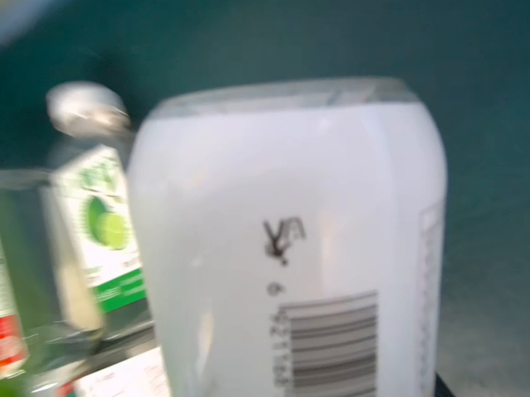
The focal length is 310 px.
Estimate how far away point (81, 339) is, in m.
0.238
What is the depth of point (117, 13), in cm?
24.9
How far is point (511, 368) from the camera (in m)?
0.180
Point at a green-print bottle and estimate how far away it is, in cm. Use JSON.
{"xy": [86, 111], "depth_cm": 21.7}
